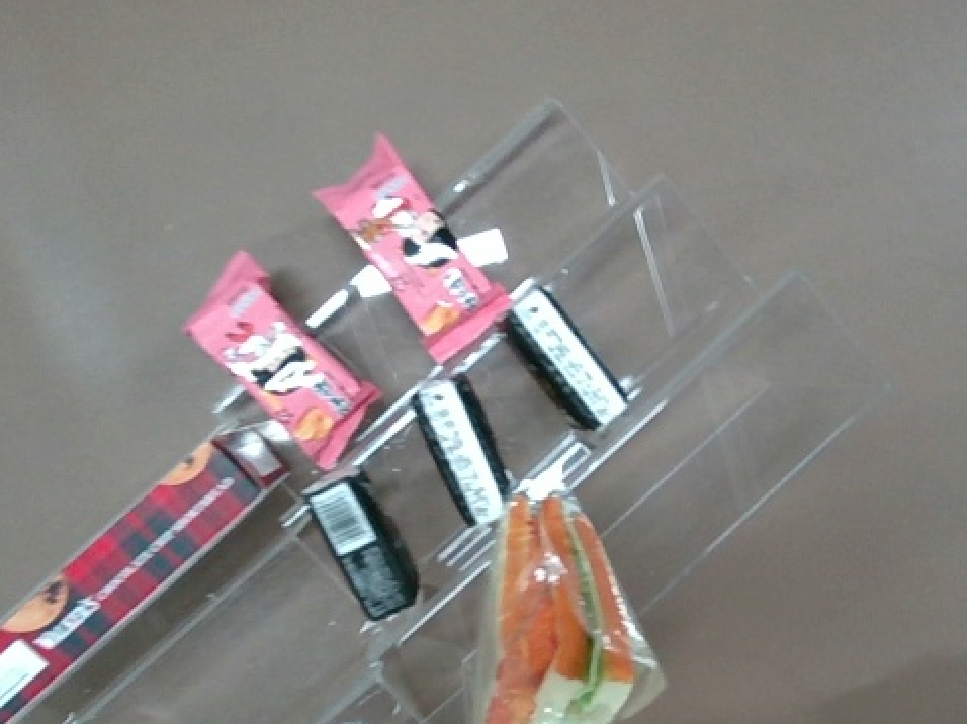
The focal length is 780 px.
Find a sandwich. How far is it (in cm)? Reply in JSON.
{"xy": [557, 638], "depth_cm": 29.5}
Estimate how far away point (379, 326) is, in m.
0.510
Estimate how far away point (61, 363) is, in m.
0.496
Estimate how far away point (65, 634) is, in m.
0.405
